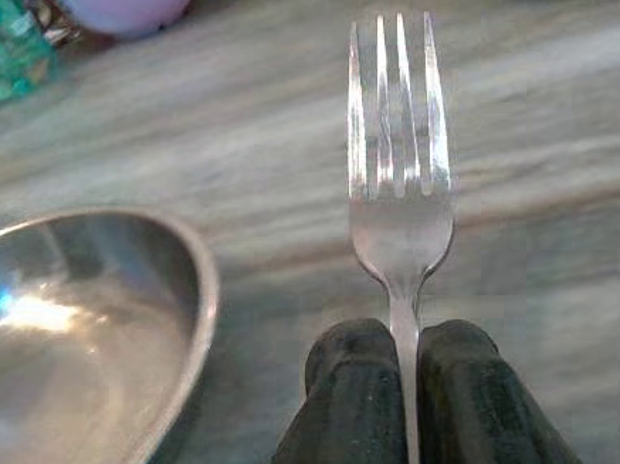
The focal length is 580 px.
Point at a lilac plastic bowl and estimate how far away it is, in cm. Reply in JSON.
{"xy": [122, 6], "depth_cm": 45.0}
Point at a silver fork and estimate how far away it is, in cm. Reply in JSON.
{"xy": [399, 226], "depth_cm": 13.0}
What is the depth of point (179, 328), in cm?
17.0
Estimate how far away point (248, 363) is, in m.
0.163
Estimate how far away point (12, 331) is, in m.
0.193
